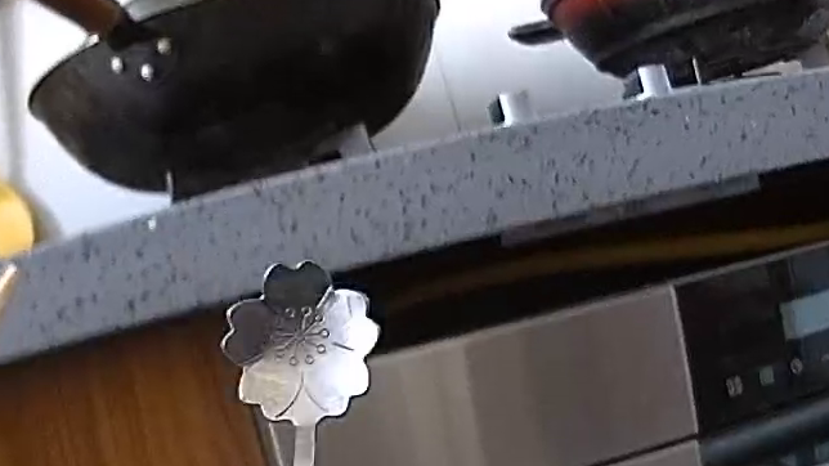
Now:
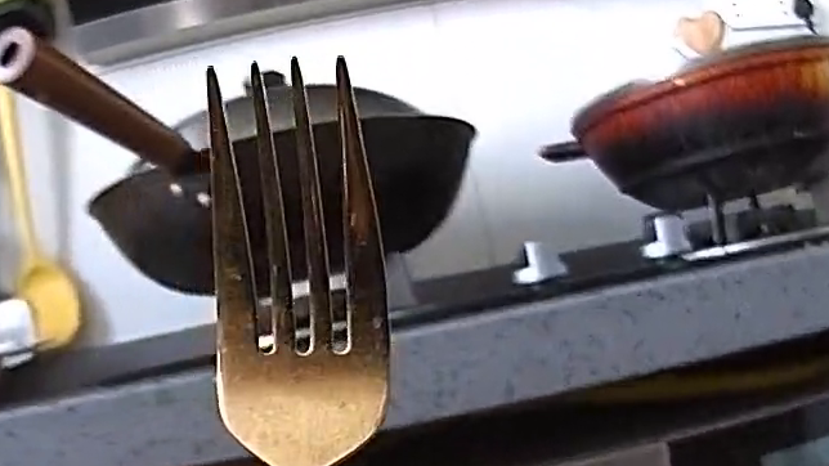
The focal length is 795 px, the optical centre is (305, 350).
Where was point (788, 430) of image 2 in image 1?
[808, 276]
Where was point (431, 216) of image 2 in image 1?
[395, 97]
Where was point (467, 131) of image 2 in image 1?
[430, 1]
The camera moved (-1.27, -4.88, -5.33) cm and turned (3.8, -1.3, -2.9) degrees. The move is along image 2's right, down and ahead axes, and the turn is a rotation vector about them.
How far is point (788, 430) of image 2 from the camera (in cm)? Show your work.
Match in image 1: (808, 276)
Lens distortion: too large to triangulate
Depth by eye ~ 39.6 cm
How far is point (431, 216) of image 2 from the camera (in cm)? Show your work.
Match in image 1: (395, 97)
Lens distortion: too large to triangulate
Depth by eye ~ 68.7 cm
